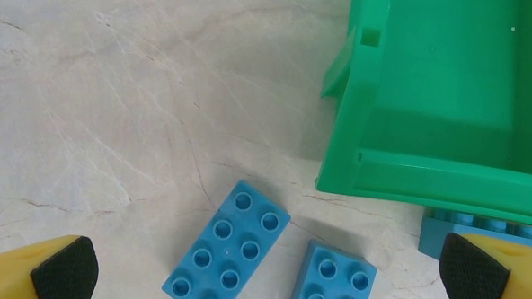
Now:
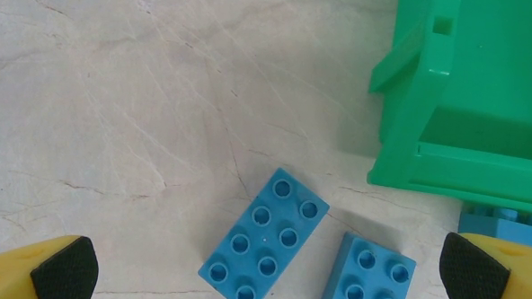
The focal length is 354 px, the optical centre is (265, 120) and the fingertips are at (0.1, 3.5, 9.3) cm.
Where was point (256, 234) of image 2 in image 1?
[218, 248]
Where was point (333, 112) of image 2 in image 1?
[295, 120]
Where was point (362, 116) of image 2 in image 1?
[321, 122]
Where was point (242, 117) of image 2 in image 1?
[205, 128]
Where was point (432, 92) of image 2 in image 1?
[363, 101]
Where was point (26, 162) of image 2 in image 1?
out of view
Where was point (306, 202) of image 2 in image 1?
[267, 214]
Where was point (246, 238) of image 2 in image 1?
[208, 252]
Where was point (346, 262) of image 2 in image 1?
[308, 272]
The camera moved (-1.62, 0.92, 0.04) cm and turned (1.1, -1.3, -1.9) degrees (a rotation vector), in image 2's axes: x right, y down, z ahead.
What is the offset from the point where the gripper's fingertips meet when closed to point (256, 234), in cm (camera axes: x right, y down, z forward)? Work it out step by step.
In image 1: (218, 248)
Lens distortion: small
Corrected for the turn = (218, 248) rotated by (-1.1, 1.3, 1.9) degrees = (222, 254)
Disparity in x = 222 - 256 = -34 px
Pixels from centre = 222 - 265 = -43 px
Depth = (focal length × move right - pixels from centre × move ahead) / disparity = (354 × (-1.62) - (-43) × 0.04) / (-34) = (-573.48 - (-1.72)) / (-34) = -571.76 / (-34) = 16.8 cm
Right of the camera = (x - centre x) × depth / focal length = (256 - 265) × 16.8 / 354 = -0.4 cm
Down from the camera = (y - centre y) × depth / focal length = (234 - 120) × 16.8 / 354 = 5.4 cm
From the fingertips = (right, down, depth) - fingertips = (-0.4, 5.4, 16.8) - (0.1, 3.5, 9.3) = (-0.5, 1.9, 7.5) cm
Would closing now pinch that exact spot? no
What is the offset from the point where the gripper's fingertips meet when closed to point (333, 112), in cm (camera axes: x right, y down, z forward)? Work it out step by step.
In image 1: (295, 120)
Lens distortion: small
Corrected for the turn = (295, 120) rotated by (-1.1, 1.3, 1.9) degrees = (303, 128)
Disparity in x = 303 - 333 = -30 px
Pixels from centre = 303 - 265 = 38 px
Depth = (focal length × move right - pixels from centre × move ahead) / disparity = (354 × (-1.62) - 38 × 0.04) / (-30) = (-573.48 - 1.52) / (-30) = -575 / (-30) = 19.2 cm
Right of the camera = (x - centre x) × depth / focal length = (333 - 265) × 19.2 / 354 = 3.7 cm
Down from the camera = (y - centre y) × depth / focal length = (112 - 120) × 19.2 / 354 = -0.4 cm
From the fingertips = (right, down, depth) - fingertips = (3.7, -0.4, 19.2) - (0.1, 3.5, 9.3) = (3.6, -3.9, 9.9) cm
Would closing now pinch that exact spot? no
